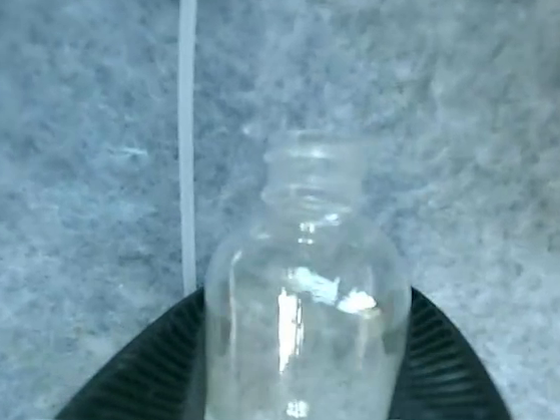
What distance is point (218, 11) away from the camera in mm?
98

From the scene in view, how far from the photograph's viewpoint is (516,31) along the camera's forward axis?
100 mm

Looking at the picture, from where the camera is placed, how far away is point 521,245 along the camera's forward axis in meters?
0.119

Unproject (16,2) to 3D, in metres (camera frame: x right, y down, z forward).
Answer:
(-0.056, -0.044, 0.097)

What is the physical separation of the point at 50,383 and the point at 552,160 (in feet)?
0.472

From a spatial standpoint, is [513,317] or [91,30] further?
[513,317]

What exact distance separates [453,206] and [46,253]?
0.340ft

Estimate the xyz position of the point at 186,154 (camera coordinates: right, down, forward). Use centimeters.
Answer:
(-2.2, -1.3, 10.7)

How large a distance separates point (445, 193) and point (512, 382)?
0.064 meters

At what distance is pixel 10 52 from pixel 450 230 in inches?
4.41

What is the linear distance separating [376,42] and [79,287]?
9.5 cm

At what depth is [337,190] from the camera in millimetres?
108

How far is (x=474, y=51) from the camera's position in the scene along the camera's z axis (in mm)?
101

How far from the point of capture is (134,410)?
0.081 meters

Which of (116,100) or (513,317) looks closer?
(116,100)

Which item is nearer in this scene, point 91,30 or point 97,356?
point 91,30

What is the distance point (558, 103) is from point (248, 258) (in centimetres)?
8.1

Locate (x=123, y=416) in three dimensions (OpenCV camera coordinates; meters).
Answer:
(-0.027, 0.036, 0.080)

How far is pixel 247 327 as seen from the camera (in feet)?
0.361

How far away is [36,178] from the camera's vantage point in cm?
10.8

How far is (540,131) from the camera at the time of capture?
10.8 cm
